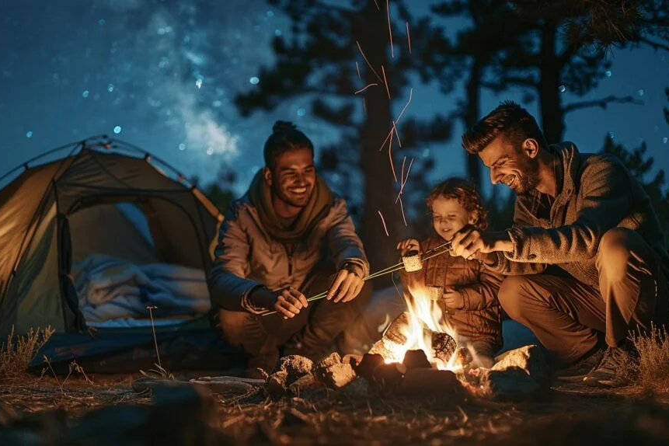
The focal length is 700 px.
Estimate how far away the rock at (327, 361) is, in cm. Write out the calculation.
Opposite edges: (316, 366), (341, 355)
Physical span ≈ 12.6 cm
Span in pixels = √((341 - 316)² + (366 - 355)²) = 27 px
Depth = focal length · physical span / span in pixels = 700 · 12.6 / 27 = 326.7 cm
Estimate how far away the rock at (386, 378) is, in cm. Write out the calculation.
Opposite edges: (372, 376), (404, 376)
Physical span ≈ 13.8 cm
Span in pixels = 404 - 372 = 32 px
Depth = focal length · physical span / span in pixels = 700 · 13.8 / 32 = 301.9 cm
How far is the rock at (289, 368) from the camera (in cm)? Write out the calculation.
Opposite edges: (270, 379), (311, 359)
Physical span ≈ 21.3 cm
Span in pixels = √((311 - 270)² + (379 - 359)²) = 46 px
Depth = focal length · physical span / span in pixels = 700 · 21.3 / 46 = 324.1 cm
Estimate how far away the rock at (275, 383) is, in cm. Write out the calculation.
Opposite edges: (277, 369), (277, 398)
Physical span ≈ 13.5 cm
Span in pixels = 398 - 369 = 29 px
Depth = focal length · physical span / span in pixels = 700 · 13.5 / 29 = 325.9 cm
